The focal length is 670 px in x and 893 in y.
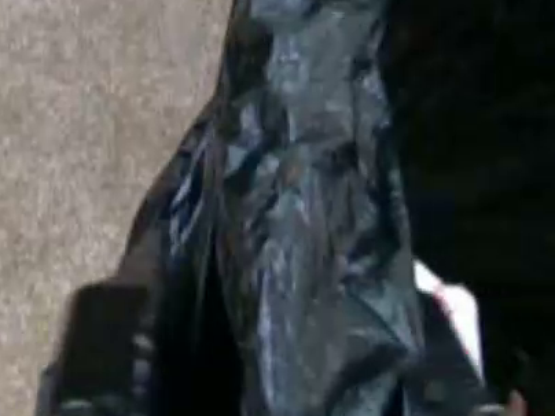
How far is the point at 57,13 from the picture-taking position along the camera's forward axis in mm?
387

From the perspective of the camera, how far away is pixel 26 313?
320 millimetres

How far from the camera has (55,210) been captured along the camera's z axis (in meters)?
0.347

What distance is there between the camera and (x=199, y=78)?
0.438 m

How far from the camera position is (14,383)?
1.000 feet

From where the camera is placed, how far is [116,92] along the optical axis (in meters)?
0.394
